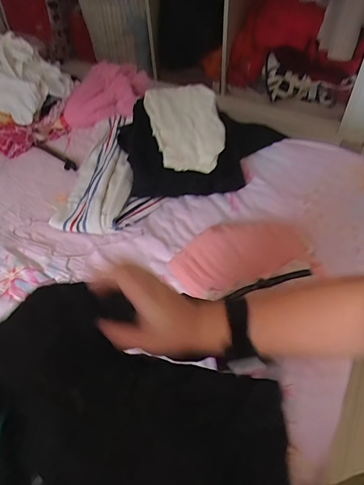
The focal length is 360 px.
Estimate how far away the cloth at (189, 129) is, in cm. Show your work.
Endpoints: (186, 85), (186, 171)
Physical span ≈ 24.0 cm
Span in the image = 171 - 85 = 86 px
Depth = focal length · physical span / span in the image = 360 · 24.0 / 86 = 100.5 cm
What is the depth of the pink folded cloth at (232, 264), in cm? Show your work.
Endpoints: (172, 274), (299, 237)
Physical span ≈ 32.4 cm
Span in the image = √((299 - 172)² + (274 - 237)²) = 132 px
Depth = focal length · physical span / span in the image = 360 · 32.4 / 132 = 88.4 cm
